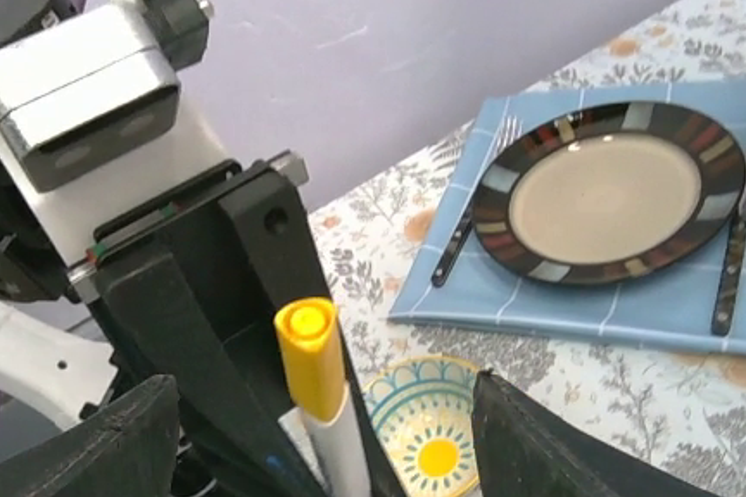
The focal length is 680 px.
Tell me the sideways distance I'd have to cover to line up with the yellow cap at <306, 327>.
Left: 0.4 cm
